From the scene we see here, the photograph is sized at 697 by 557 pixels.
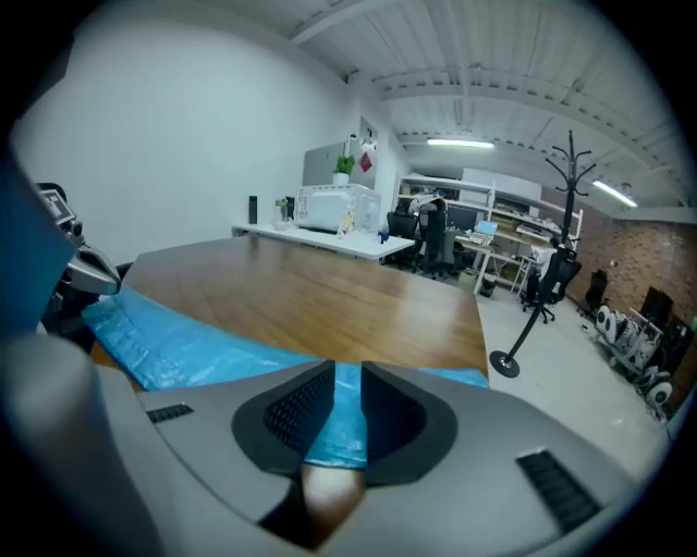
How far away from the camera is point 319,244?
0.61 metres

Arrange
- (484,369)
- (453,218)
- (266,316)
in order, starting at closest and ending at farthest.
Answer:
1. (484,369)
2. (266,316)
3. (453,218)

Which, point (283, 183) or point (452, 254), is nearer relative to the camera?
point (283, 183)

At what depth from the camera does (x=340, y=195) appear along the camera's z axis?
2.436ft

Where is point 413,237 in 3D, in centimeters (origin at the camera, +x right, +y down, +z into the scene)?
(103.8, -60.7, 243.2)

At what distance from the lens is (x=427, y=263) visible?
5.816 feet

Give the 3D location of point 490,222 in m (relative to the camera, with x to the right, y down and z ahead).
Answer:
(2.219, -0.834, 1.985)

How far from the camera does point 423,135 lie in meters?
2.57

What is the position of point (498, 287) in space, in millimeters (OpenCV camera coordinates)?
(2774, 212, 2372)

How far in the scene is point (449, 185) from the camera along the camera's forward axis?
278.2 cm

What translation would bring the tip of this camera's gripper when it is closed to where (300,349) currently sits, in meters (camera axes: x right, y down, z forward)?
(-0.043, 0.025, 0.054)

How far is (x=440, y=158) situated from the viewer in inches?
111.81

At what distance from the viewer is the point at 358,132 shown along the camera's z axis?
5.043 feet

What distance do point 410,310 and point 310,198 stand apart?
83.6cm

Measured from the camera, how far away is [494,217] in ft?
7.45

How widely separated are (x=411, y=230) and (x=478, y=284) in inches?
50.63

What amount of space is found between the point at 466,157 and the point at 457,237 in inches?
81.94

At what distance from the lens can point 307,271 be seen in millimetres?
380

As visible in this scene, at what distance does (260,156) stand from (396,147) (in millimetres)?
3019

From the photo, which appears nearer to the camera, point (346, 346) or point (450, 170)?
point (346, 346)

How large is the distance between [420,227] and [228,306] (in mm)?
2048

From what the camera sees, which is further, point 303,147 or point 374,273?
point 303,147

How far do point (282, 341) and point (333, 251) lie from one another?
1.428 feet

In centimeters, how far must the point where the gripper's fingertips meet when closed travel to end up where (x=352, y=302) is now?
15.9

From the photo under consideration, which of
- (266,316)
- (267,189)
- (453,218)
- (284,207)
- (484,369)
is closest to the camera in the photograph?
(484,369)

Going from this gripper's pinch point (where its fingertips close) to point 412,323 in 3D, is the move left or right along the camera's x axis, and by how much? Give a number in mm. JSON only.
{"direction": "right", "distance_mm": 101}

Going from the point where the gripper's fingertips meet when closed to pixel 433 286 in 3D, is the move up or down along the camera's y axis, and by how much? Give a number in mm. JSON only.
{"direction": "up", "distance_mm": 28}
